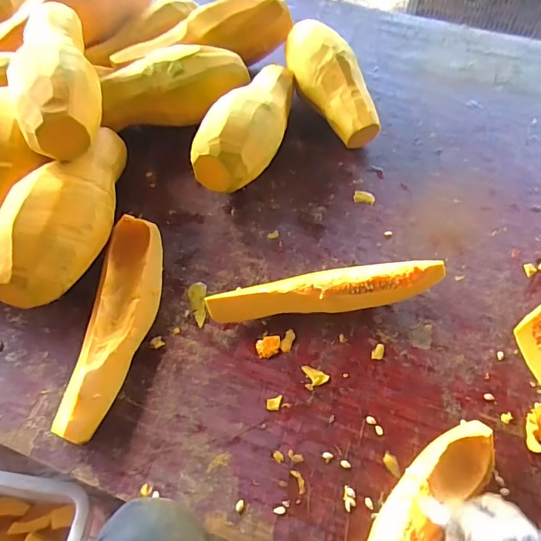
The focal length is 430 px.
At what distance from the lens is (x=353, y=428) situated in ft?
1.760

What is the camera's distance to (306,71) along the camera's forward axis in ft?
2.479

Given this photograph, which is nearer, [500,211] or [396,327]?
[396,327]

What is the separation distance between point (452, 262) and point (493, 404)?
0.212 meters

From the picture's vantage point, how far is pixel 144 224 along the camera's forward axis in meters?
0.635

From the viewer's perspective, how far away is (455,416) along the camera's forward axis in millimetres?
541

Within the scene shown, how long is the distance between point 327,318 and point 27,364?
406mm

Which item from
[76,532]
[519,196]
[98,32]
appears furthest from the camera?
[98,32]

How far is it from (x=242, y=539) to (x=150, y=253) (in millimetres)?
380

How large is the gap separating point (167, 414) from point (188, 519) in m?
0.138

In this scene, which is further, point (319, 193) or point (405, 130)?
point (405, 130)

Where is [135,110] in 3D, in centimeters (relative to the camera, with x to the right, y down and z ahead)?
(-22.0, -26.1, 71.0)

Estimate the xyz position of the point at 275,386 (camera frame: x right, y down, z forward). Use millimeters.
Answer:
(6, 151, 567)

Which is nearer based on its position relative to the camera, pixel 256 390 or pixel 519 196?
pixel 256 390

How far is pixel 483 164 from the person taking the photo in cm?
76.1

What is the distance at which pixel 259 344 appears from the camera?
23.29 inches

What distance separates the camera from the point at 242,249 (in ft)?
2.201

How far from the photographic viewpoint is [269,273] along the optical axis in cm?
65.4

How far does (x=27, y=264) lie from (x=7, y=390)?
168mm

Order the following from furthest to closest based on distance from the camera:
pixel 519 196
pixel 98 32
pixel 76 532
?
pixel 98 32, pixel 519 196, pixel 76 532

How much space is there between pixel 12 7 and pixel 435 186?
79.0 centimetres

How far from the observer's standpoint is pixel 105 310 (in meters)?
0.572

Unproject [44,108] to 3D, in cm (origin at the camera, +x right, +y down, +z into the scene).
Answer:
(-28.6, -20.5, 55.0)
